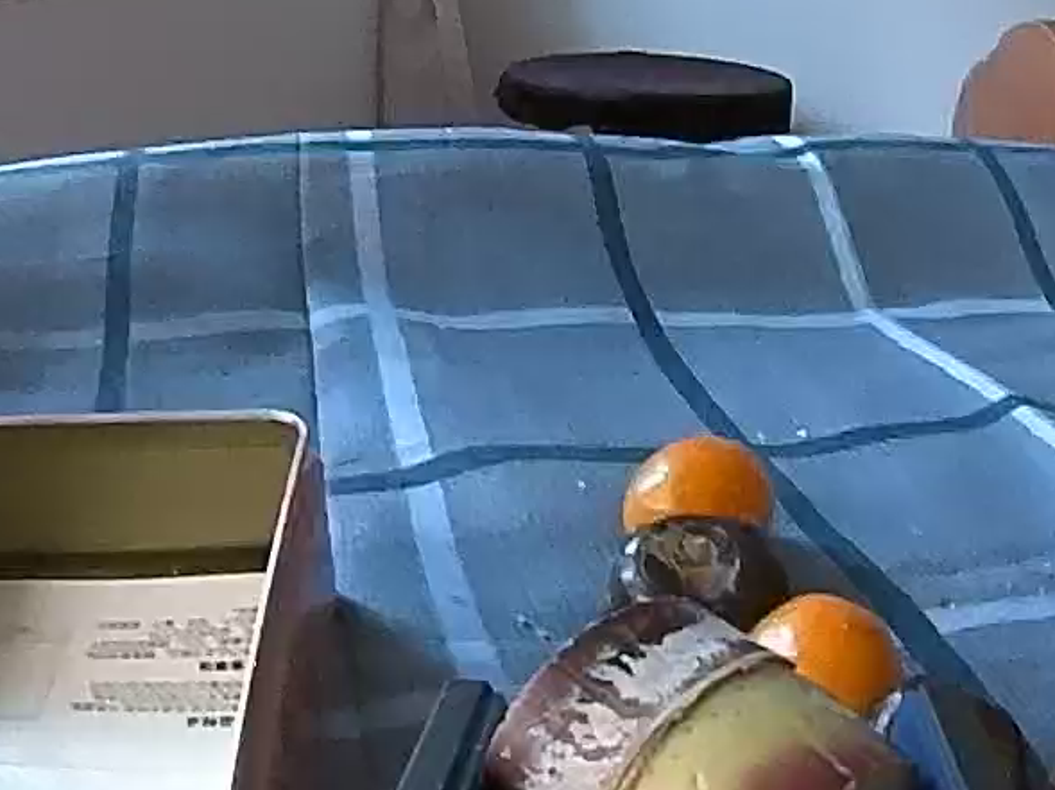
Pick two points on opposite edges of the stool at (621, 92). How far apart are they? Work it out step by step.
Actual span: about 59.5 cm
Opposite edges: (499, 82), (791, 108)
Span in pixels = sqrt((791 - 499)^2 + (108 - 82)^2) = 293 px
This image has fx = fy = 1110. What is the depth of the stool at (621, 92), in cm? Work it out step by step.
Distance from the camera = focal length * actual span / span in pixels = 1110 * 59.5 / 293 = 225.4 cm
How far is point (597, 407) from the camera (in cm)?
36.5
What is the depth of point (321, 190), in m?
0.435
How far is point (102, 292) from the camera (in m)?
0.379
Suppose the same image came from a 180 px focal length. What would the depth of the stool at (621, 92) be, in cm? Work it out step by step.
Distance from the camera = focal length * actual span / span in pixels = 180 * 59.5 / 293 = 36.6 cm
